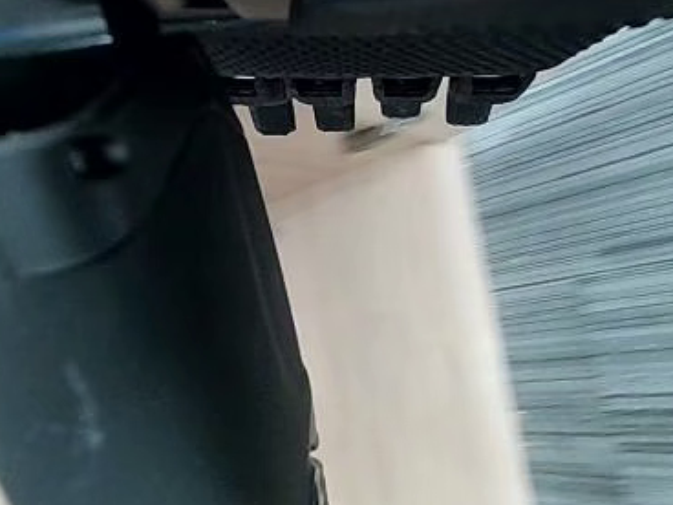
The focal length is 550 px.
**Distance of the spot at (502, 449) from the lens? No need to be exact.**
63 centimeters.

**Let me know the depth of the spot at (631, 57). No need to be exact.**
57 centimeters.

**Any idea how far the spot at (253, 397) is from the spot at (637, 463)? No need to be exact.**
63 centimeters.

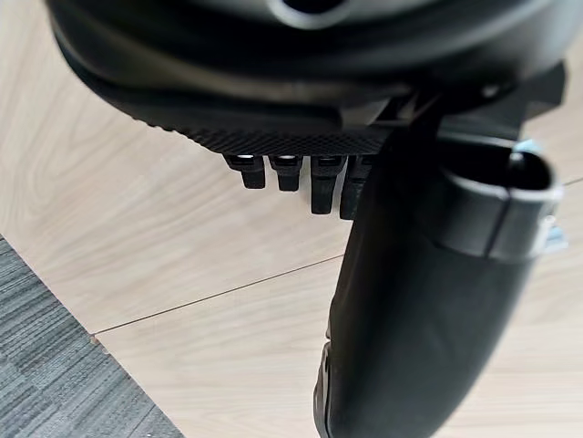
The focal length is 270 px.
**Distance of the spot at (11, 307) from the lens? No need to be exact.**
46 centimeters.

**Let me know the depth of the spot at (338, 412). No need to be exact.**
7 centimeters.

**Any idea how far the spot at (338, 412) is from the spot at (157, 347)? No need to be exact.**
45 centimeters.

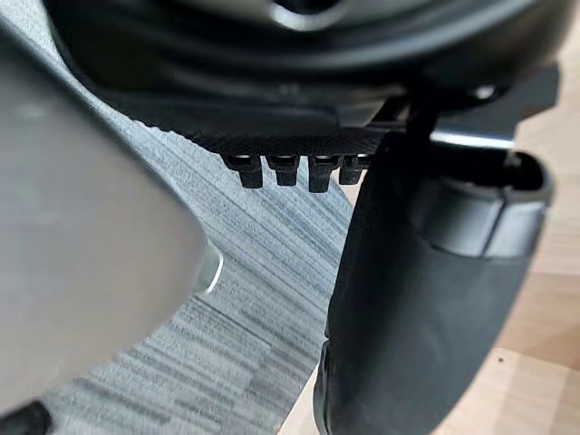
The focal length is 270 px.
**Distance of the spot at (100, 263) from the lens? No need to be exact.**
8 centimeters.

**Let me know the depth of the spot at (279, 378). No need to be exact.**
55 centimeters.

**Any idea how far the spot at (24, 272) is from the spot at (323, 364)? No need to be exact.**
8 centimeters.

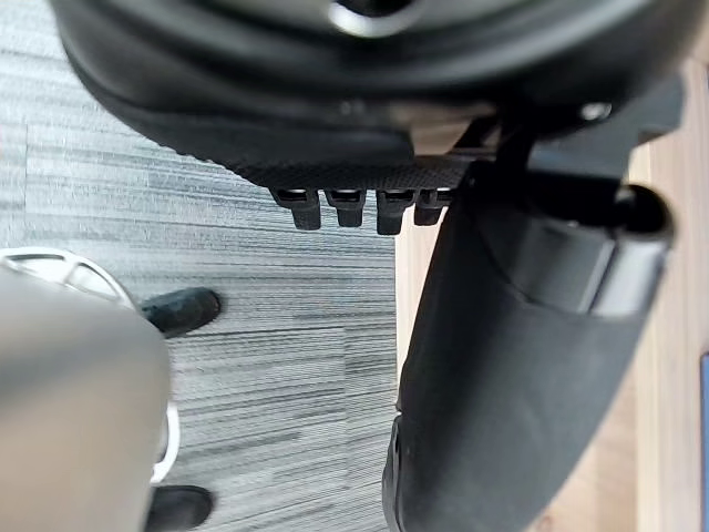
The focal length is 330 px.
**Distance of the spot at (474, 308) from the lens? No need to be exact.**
5 centimeters.

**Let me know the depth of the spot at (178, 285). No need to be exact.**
53 centimeters.

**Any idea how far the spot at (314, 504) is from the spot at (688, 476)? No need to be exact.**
56 centimeters.

